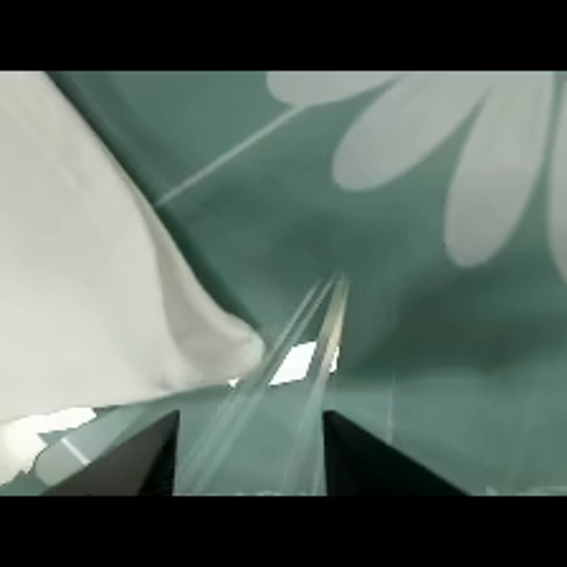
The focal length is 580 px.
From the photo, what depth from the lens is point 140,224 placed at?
0.178 m

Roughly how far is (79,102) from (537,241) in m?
0.123

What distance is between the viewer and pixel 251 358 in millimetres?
199

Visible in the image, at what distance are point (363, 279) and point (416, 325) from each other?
0.065 ft

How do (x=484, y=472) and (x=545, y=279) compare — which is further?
(x=484, y=472)

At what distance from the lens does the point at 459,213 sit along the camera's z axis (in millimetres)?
132

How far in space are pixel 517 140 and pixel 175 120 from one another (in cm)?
8.1

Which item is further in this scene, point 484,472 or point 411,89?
point 484,472

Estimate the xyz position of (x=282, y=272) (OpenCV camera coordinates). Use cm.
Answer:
(1.0, -1.2, 16.8)

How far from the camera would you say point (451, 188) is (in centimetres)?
12.9

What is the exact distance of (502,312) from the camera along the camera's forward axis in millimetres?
144

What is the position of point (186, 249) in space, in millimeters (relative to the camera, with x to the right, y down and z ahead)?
(-19, -20, 180)

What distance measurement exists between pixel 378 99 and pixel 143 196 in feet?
0.254

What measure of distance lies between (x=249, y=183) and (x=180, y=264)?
42 mm

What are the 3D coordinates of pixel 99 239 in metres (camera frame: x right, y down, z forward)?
(-0.048, -0.025, 0.191)

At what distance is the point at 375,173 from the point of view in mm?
135

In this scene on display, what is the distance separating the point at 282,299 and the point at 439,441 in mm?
70

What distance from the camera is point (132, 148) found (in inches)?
6.39

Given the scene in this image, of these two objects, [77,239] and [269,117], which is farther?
[77,239]

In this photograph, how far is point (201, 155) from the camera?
15.3 cm

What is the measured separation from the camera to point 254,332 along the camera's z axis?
0.628 feet
